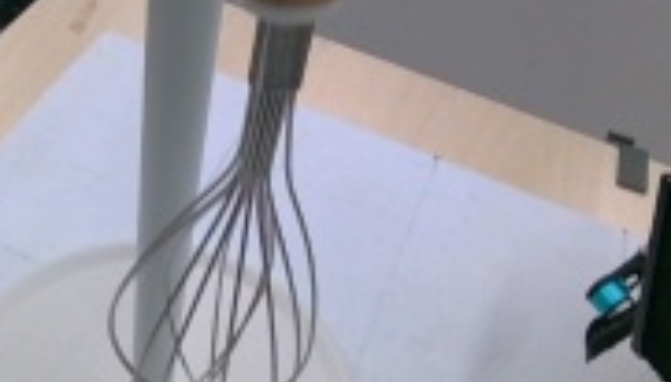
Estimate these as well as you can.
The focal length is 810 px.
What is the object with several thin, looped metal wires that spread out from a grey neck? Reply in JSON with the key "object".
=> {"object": "whisk"}
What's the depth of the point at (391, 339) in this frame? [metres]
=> 0.450 m
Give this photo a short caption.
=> Wire whisk beside a pale pole
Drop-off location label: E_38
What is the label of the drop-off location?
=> E_38
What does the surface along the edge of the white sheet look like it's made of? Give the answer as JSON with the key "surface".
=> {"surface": "light wood"}
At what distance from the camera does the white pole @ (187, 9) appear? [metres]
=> 0.187 m
